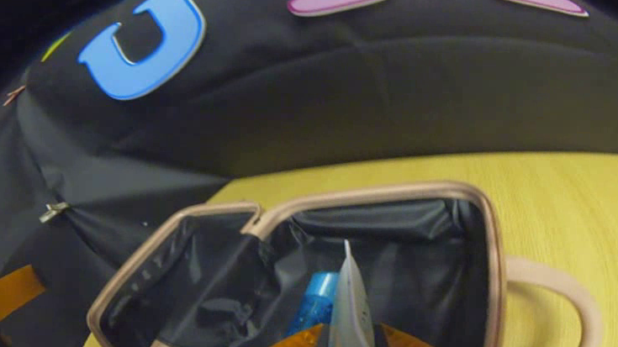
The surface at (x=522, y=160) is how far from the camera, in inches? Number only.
10.7
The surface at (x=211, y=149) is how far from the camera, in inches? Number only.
21.4
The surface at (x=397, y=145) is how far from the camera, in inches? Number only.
15.6
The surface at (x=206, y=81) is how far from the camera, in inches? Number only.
14.9
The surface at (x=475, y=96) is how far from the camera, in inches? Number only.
10.5
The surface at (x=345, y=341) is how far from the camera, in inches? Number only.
3.1
